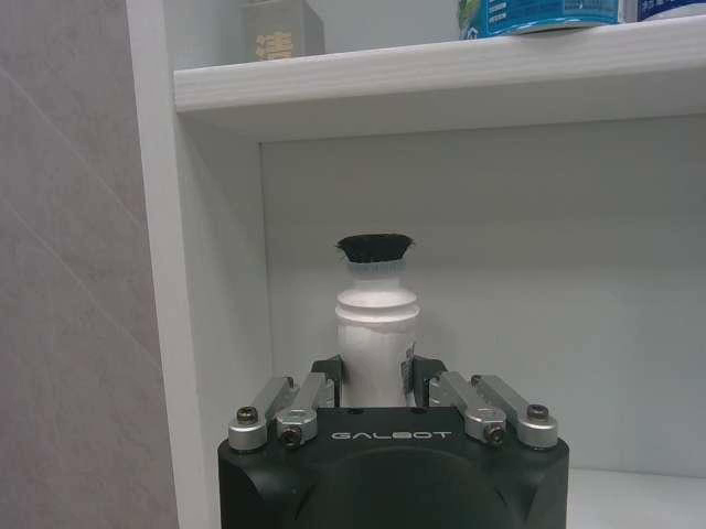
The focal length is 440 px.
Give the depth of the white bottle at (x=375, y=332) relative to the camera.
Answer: 18.7 centimetres.
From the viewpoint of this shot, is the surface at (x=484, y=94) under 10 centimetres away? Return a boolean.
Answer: false
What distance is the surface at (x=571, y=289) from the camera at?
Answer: The camera is 25.2 centimetres from the surface at (x=571, y=289).
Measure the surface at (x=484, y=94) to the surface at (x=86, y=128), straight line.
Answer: Best guess: 28.2 centimetres.
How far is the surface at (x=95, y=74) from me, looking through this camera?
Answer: That's 30.2 centimetres.
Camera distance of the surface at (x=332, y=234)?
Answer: I'd estimate 27.2 centimetres.
